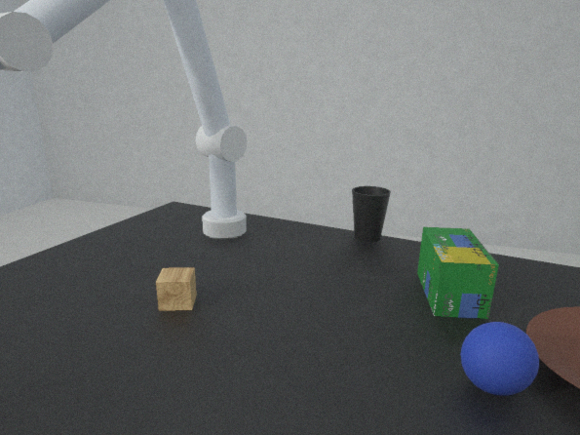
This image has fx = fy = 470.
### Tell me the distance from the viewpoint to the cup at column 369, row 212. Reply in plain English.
The depth is 79.0 cm.

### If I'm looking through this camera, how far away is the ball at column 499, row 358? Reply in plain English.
The depth is 40.1 cm.

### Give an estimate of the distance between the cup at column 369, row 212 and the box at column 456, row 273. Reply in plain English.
Estimated: 25.9 cm.

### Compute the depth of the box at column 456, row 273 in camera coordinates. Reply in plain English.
It's 55.1 cm away.

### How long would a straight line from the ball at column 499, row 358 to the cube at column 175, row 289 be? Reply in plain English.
36.2 cm

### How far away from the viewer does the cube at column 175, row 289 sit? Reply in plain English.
56.4 cm.

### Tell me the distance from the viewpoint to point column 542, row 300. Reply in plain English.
It's about 61.4 cm away.

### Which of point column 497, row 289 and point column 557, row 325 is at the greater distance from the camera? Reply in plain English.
Point column 497, row 289, I'd say.

